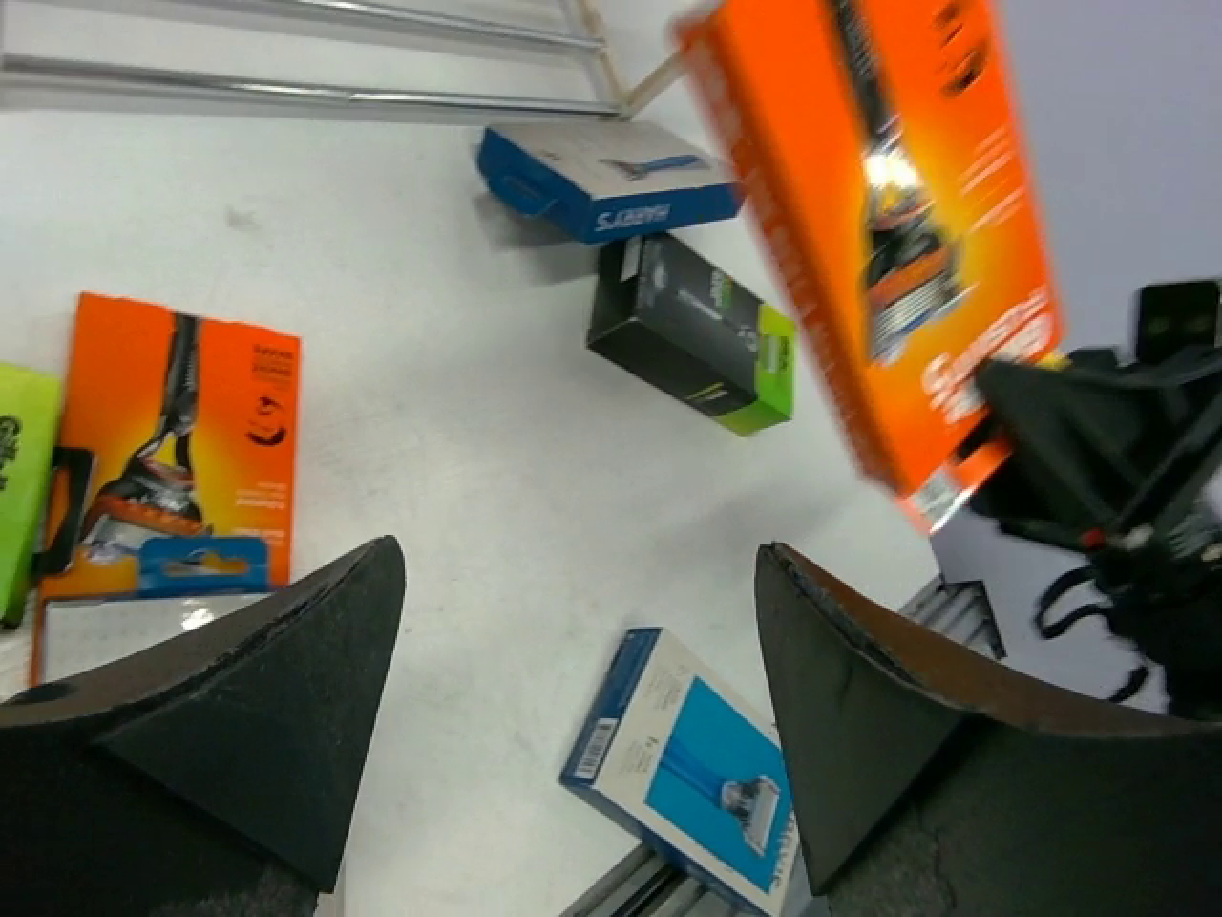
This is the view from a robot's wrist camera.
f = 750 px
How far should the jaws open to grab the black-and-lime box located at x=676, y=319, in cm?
Something like 11 centimeters.
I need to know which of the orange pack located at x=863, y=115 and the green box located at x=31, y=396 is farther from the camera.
The green box sits farther back.
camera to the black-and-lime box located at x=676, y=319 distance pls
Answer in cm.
The depth is 56 centimeters.
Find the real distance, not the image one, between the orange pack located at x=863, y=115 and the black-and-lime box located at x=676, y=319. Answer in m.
Around 0.34 meters.
